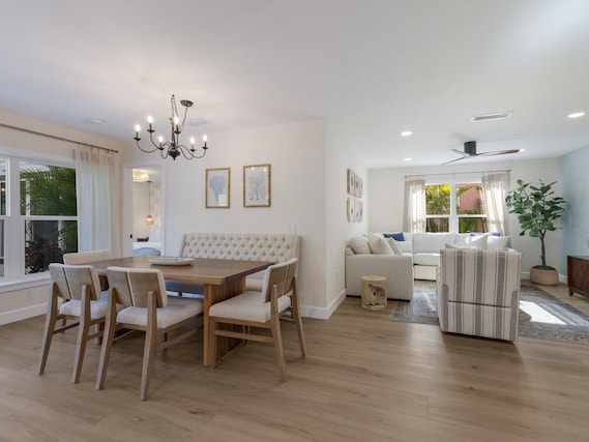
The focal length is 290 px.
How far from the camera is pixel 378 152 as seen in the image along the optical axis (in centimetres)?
529

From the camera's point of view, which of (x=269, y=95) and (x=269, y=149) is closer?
(x=269, y=95)

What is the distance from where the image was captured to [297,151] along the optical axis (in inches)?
144

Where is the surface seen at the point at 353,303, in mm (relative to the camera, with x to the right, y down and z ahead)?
(857, 1190, 4076)

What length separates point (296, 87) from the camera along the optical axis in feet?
8.93

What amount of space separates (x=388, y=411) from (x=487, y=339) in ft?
5.55

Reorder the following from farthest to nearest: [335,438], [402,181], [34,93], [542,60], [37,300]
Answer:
[402,181] > [37,300] > [34,93] > [542,60] > [335,438]

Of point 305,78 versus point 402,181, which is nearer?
point 305,78

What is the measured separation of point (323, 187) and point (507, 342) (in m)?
2.49

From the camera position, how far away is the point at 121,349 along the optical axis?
272 centimetres

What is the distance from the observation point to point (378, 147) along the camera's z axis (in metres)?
4.92

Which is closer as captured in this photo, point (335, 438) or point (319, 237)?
point (335, 438)

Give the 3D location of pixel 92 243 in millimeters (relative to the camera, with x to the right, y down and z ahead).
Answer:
(-2898, 327, 4248)

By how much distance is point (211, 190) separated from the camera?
4.18 m

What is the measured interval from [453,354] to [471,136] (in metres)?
3.28

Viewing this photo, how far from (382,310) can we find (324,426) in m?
2.32

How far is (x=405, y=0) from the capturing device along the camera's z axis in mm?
1613

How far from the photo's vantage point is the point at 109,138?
4587 millimetres

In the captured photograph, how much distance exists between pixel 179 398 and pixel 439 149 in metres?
5.17

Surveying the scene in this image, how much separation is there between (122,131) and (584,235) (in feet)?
24.9

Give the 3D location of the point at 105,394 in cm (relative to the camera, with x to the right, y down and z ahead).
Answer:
(-129, 119, 202)

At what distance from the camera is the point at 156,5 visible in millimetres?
1730

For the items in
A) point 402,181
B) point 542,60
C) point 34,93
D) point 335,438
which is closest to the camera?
point 335,438
